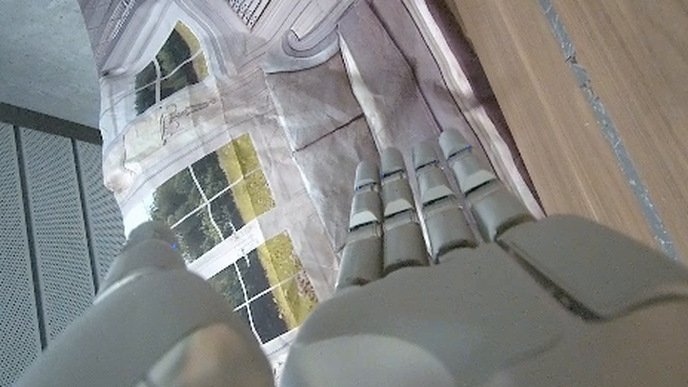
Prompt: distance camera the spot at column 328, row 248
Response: 59.4 cm from the camera.

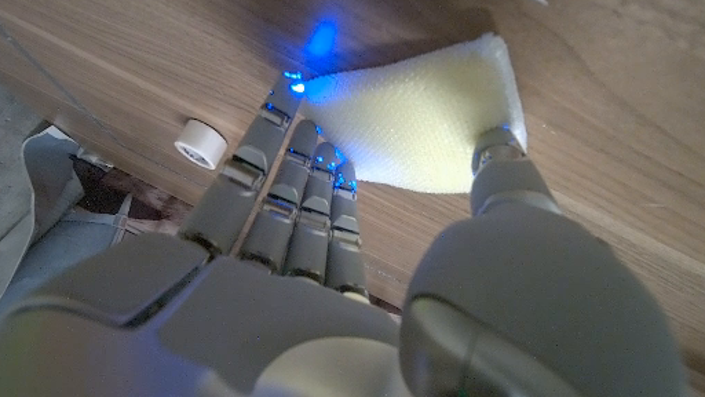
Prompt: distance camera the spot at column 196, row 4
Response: 15.3 cm from the camera.

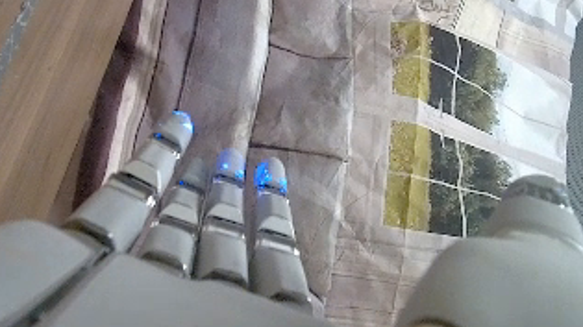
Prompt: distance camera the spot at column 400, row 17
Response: 74.4 cm from the camera.

